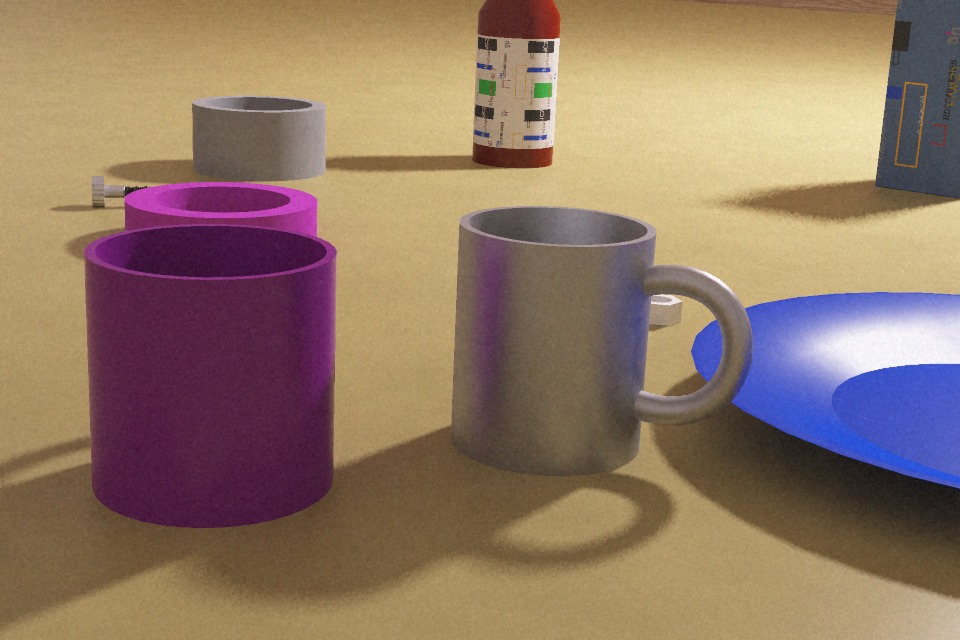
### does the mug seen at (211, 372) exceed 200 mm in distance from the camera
Yes.

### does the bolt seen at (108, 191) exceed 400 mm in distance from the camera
Yes.

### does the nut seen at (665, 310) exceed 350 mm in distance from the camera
Yes.

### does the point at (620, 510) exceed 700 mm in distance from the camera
No.

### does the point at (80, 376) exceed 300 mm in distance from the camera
Yes.

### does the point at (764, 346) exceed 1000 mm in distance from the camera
No.

